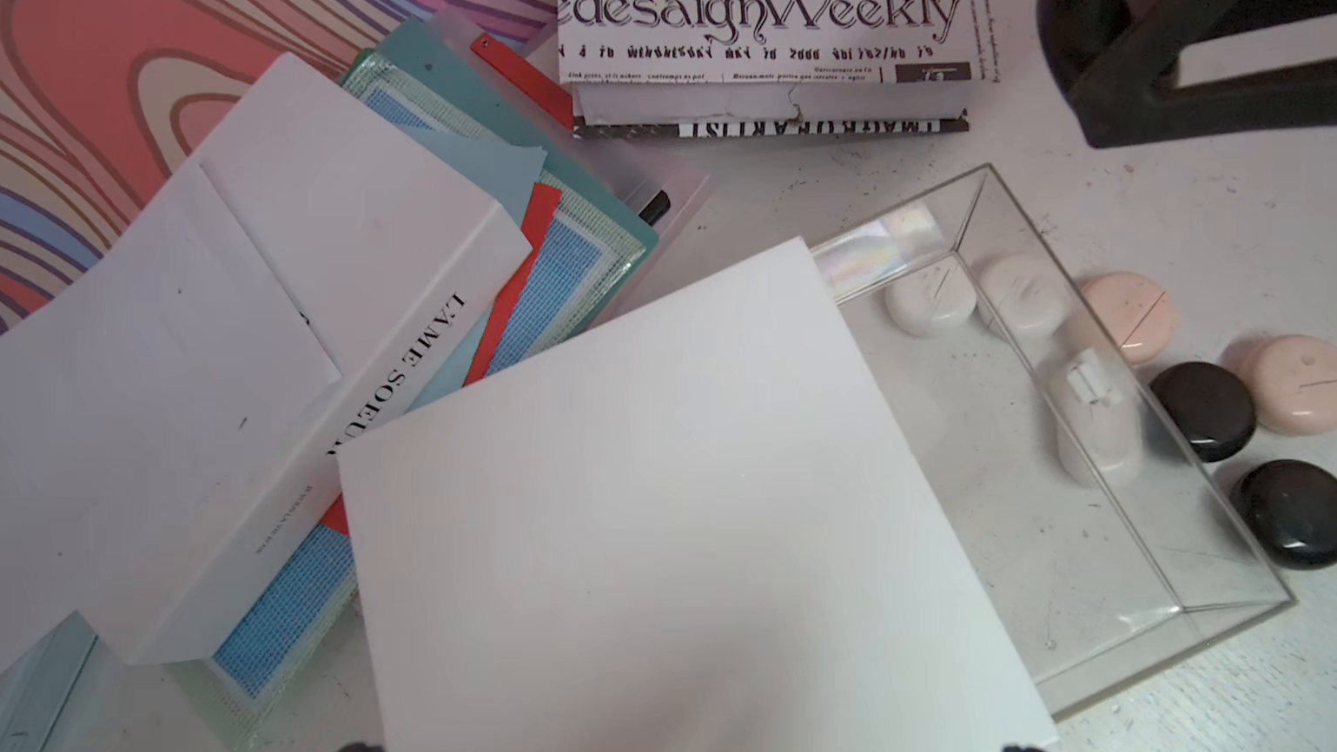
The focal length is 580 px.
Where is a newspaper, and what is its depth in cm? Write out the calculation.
Pixel: (673, 10)
Opposite edges: (558, 11), (989, 11)
Size in pixels = 989 - 558 = 431 px
Physical size ≈ 24.7 cm
Depth = focal length * physical size / size in pixels = 580 * 24.7 / 431 = 33.2 cm
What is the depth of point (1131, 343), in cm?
30.1
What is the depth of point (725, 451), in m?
0.17
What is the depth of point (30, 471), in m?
0.28
